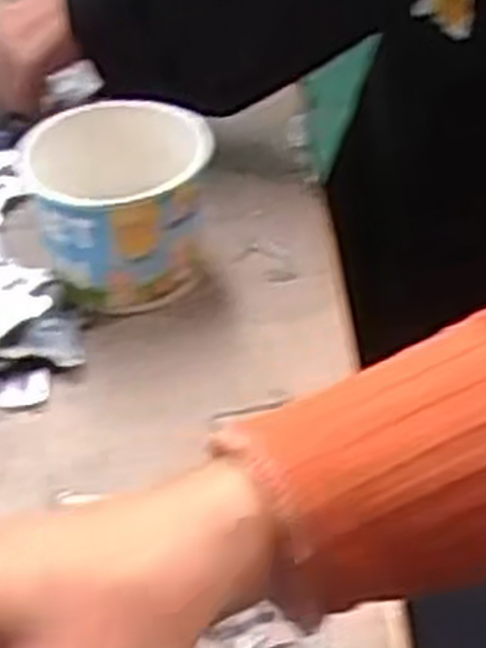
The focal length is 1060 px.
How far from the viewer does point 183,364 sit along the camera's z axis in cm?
51.0

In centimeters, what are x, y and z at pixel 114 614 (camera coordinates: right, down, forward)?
(-3.0, 6.7, 24.4)

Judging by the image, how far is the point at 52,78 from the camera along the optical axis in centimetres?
64.4

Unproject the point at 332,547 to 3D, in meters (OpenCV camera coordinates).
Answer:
(0.022, 0.057, 0.272)

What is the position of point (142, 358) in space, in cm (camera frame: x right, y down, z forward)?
(-4.9, 1.7, 51.3)

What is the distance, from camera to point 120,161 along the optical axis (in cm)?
55.0

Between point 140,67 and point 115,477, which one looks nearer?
point 115,477

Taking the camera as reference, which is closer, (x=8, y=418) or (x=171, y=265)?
(x=8, y=418)

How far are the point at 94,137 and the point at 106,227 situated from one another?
0.070m

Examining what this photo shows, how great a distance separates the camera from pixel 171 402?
48.5cm

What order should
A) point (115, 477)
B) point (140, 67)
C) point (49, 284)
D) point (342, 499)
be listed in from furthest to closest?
point (140, 67)
point (49, 284)
point (115, 477)
point (342, 499)

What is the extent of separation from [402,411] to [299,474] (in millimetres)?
35

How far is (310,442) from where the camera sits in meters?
0.277

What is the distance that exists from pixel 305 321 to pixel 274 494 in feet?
0.894

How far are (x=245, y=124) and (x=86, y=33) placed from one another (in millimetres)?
109

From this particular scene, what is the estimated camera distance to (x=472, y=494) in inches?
11.24

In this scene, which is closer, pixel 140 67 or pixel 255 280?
pixel 255 280

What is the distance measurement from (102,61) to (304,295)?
204 millimetres

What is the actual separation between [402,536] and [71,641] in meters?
0.093

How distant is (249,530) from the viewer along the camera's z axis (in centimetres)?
26.0

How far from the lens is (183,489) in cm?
27.0

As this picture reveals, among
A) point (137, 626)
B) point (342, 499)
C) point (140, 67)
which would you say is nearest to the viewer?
point (137, 626)

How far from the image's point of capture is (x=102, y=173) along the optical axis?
549mm
